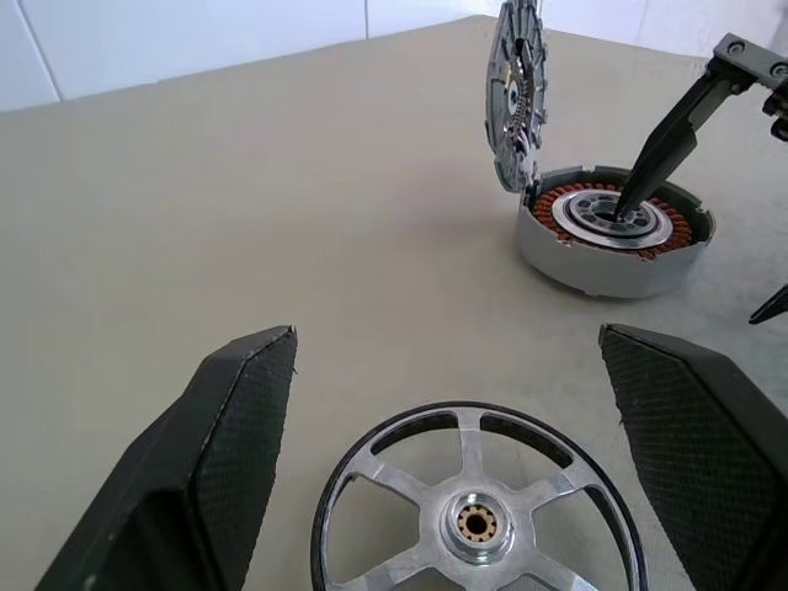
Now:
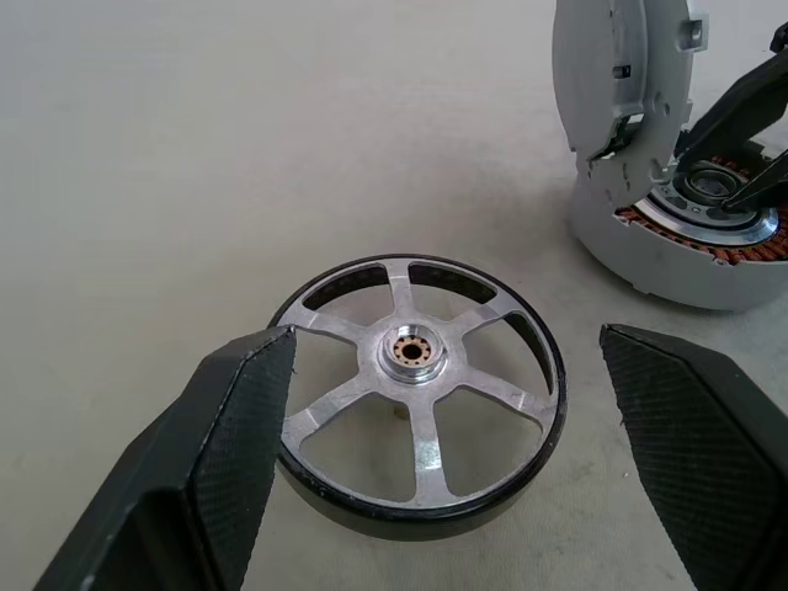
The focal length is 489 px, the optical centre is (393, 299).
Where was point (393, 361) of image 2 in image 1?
[456, 536]
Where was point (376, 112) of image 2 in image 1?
[460, 235]
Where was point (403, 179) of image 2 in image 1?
[482, 306]
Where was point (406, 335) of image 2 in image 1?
[472, 504]
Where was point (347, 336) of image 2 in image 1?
[410, 496]
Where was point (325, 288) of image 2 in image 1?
[394, 435]
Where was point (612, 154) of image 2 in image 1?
moved
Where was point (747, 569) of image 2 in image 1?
on the gripper
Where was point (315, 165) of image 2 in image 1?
[397, 285]
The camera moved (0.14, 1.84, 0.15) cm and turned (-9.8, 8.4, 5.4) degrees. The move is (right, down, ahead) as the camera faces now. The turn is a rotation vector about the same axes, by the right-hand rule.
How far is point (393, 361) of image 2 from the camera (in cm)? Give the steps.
In image 1: (456, 536)
Lens distortion: small
With the camera's turn undone = (456, 536) rotated by (9.8, -8.4, -5.4) degrees = (399, 435)
Parallax in y = 435 - 361 = 74 px
Pixels from centre = 435 - 299 = 136 px
Depth = (focal length · move down - pixels from centre · move ahead) / parallax = (489 · 1.84 - 136 · 0.15) / 74 = (899.76 - 20.4) / 74 = 879.36 / 74 = 11.9 cm
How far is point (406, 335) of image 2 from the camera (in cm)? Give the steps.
In image 1: (472, 504)
Lens distortion: small
With the camera's turn undone = (472, 504) rotated by (9.8, -8.4, -5.4) degrees = (411, 405)
Parallax in y = 405 - 335 = 70 px
Pixels from centre = 405 - 299 = 106 px
Depth = (focal length · move down - pixels from centre · move ahead) / parallax = (489 · 1.84 - 106 · 0.15) / 70 = (899.76 - 15.9) / 70 = 883.86 / 70 = 12.6 cm
